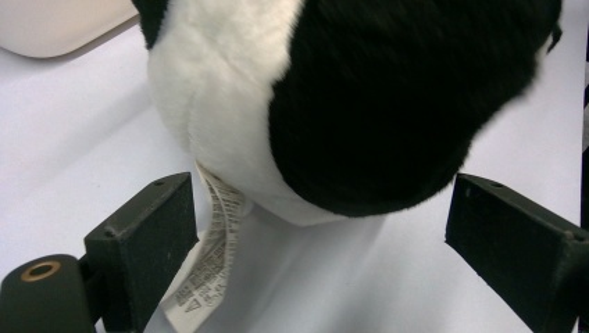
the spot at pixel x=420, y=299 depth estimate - 13.5 centimetres
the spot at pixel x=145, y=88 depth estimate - 20.7 centimetres
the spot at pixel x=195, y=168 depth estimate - 17.1 centimetres
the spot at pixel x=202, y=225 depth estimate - 15.0 centimetres
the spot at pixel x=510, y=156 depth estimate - 18.7 centimetres
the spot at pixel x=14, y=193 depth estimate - 15.6 centimetres
